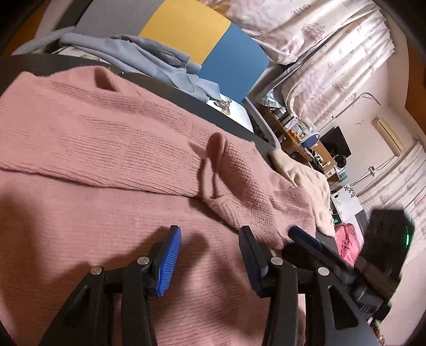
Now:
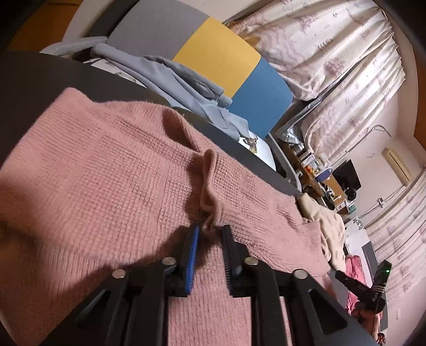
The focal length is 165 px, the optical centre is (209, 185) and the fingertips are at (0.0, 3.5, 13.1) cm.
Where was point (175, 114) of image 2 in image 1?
[103, 70]
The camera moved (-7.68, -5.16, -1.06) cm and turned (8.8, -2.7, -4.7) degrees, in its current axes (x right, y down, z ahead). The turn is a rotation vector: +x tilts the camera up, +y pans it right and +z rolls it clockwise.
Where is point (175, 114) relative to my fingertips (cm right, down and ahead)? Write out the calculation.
In image 1: (103, 70)
Lens distortion: too large to triangulate
Estimated depth ≈ 18.7 cm
Right of the camera ≈ -4.2 cm
Down from the camera ≈ -8.8 cm
From the fingertips = (right, down, depth) − fingertips = (-4.2, -8.8, 18.7) − (0.0, 3.5, 13.1) = (-4.2, -12.3, 5.6) cm
Between the fingers? no
